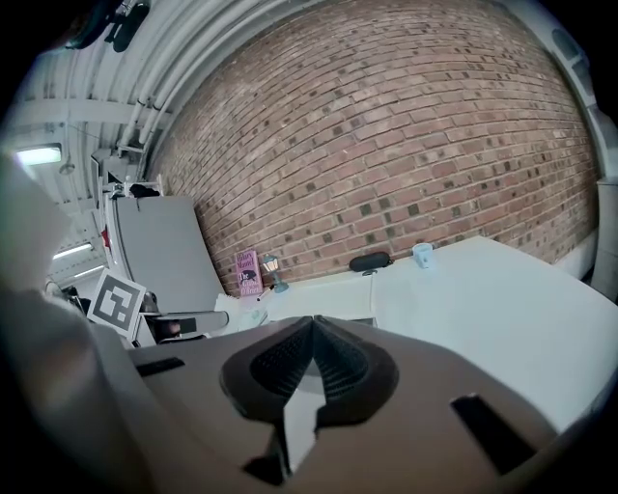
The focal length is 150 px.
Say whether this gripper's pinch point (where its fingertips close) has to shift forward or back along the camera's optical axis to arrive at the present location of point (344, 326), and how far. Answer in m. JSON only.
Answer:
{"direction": "back", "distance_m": 0.020}

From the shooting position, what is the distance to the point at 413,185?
1.533 feet

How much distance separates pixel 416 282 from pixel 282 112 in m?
0.891

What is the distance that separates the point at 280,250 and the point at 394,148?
0.682 meters

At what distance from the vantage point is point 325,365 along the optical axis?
0.085 metres

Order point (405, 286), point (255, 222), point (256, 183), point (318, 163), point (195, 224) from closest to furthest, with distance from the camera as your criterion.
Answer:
point (405, 286)
point (318, 163)
point (256, 183)
point (255, 222)
point (195, 224)

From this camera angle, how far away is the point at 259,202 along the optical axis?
71.1 cm

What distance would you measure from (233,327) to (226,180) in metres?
0.853

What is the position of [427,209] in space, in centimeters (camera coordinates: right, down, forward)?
(44.4, -13.8, 46.9)

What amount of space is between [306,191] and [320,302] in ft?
1.557

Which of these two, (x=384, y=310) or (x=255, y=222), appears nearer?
(x=384, y=310)

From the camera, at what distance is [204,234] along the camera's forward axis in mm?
946

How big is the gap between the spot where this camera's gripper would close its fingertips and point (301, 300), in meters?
0.260

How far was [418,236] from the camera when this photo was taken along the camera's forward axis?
50.3 cm

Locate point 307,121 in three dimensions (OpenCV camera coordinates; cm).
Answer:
(-1.9, -55.4, 53.3)

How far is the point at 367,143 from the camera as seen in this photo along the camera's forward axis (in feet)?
1.589

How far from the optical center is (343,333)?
77 mm

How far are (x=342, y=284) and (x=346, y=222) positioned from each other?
0.309 m

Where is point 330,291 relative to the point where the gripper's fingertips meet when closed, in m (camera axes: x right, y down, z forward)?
(0.053, 0.059, 0.236)

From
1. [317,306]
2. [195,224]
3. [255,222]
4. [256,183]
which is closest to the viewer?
[317,306]

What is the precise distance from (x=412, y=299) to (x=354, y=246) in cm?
33.7

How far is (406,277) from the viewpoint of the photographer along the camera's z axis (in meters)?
0.396

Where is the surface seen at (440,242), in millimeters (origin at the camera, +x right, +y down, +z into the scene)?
(516, -12, 473)

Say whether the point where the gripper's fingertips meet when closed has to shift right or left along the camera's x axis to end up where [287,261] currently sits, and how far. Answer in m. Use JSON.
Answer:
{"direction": "left", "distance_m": 0.119}

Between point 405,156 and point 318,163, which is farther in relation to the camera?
point 318,163

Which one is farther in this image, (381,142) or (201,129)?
(201,129)

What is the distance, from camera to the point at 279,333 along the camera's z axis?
0.251 feet
